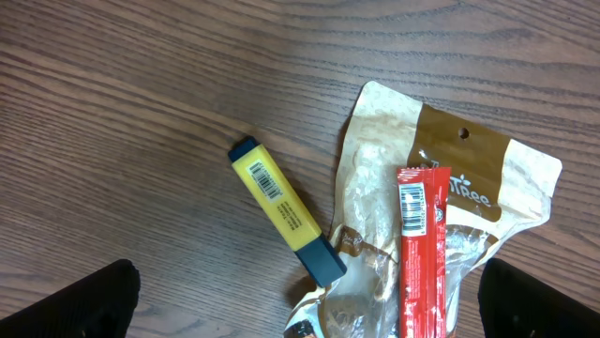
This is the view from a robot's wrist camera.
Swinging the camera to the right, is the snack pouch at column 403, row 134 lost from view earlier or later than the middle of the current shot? Later
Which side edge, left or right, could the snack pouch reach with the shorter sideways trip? Right
